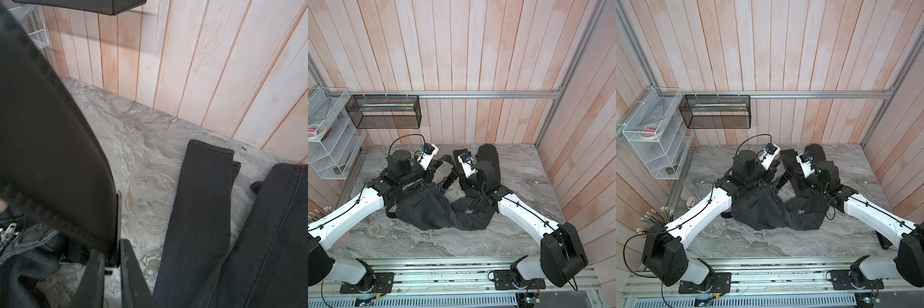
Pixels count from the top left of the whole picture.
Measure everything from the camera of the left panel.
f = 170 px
the surface at (191, 237) distance from viewpoint (millimeters) = 317
the surface at (207, 100) distance from lens (millimeters) = 477
the surface at (269, 85) or the surface at (142, 213) farther away = surface at (269, 85)
the surface at (210, 45) camera range (millimeters) = 403
